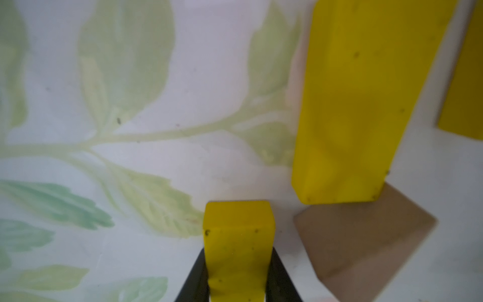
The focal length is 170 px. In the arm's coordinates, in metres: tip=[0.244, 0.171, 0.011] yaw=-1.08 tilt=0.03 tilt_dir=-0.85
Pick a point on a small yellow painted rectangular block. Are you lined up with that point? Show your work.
Small yellow painted rectangular block: at (239, 235)
Where the gripper would land: (238, 254)
Offset right in the image: about 0.000 m
Offset up in the image: about 0.030 m
Image right, in the arm's axes = (cos(yaw), sin(yaw)) = (cos(-1.08), sin(-1.08)) = (0.471, -0.882)
Image up, in the arm's axes = (-sin(yaw), cos(yaw)) = (0.882, 0.471)
Move = offset right * image right + offset up * image up = 0.000 * (0.471, -0.882) + 0.030 * (0.882, 0.471) = (0.026, 0.014) m
Goal = tip + move = (0.244, 0.171) + (0.026, 0.014) = (0.270, 0.185) m
Distance to move = sqrt(0.026^2 + 0.014^2) = 0.030 m
Lined up (within 0.02 m)? 0.030 >= 0.02, so no
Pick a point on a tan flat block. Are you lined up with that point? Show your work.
Tan flat block: at (366, 235)
Where the gripper would land: (238, 254)
Offset right in the image: about 0.045 m
Offset up in the image: about 0.038 m
Image right, in the arm's axes = (cos(yaw), sin(yaw)) = (cos(-1.08), sin(-1.08)) = (0.471, -0.882)
Image up, in the arm's axes = (-sin(yaw), cos(yaw)) = (0.882, 0.471)
Move = offset right * image right + offset up * image up = 0.045 * (0.471, -0.882) + 0.038 * (0.882, 0.471) = (0.055, -0.022) m
Goal = tip + move = (0.244, 0.171) + (0.055, -0.022) = (0.299, 0.149) m
Distance to move = sqrt(0.055^2 + (-0.022)^2) = 0.059 m
Lined up (within 0.02 m)? 0.059 >= 0.02, so no
